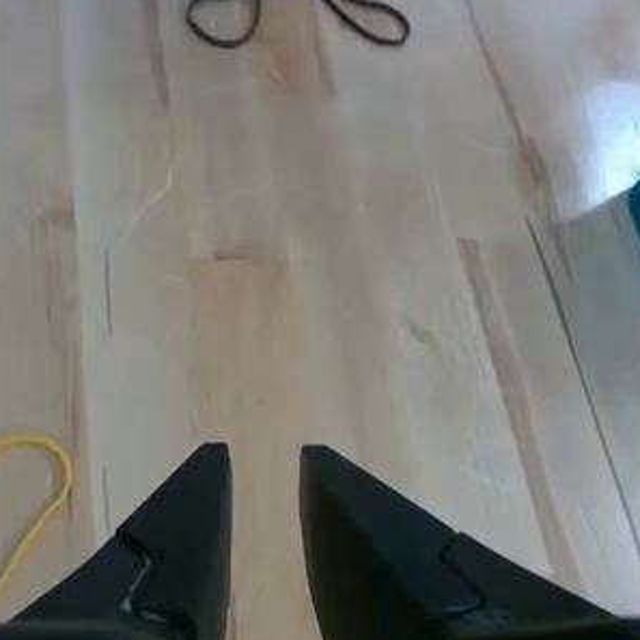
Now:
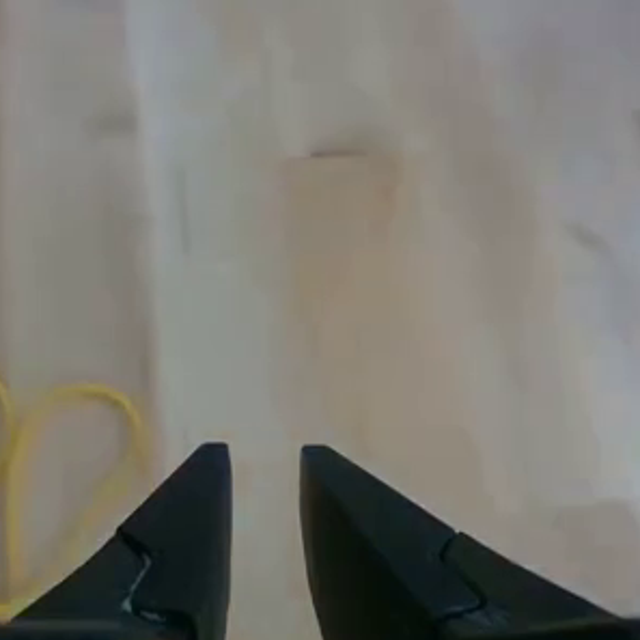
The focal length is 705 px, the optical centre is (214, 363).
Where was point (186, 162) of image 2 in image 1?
[114, 257]
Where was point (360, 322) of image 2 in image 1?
[247, 393]
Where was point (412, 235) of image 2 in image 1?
[290, 326]
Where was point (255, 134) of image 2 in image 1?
[170, 237]
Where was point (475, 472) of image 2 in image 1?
hidden
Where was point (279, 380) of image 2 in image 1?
[182, 437]
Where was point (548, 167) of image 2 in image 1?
[394, 278]
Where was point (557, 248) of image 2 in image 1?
[398, 342]
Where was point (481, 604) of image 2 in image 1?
on the gripper
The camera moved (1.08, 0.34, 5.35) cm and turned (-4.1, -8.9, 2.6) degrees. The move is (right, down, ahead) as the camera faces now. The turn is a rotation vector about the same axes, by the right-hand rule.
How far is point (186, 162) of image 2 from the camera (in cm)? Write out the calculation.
Same point in image 1: (114, 257)
Lens distortion: small
Corrected for the turn = (114, 257) rotated by (4.1, 8.9, -2.6) degrees = (218, 208)
Shift in y = 208 - 162 = 46 px
Pixels from centre = 208 - 363 = -155 px
Depth = (focal length * move down - pixels from centre * move ahead) / shift = (705 * 0.34 - (-155) * 5.35) / 46 = (239.7 - (-829.25)) / 46 = 1068.95 / 46 = 23.2 cm
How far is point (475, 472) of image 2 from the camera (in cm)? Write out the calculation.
Same point in image 1: hidden, so can't triangulate
Depth ≈ 20.1 cm
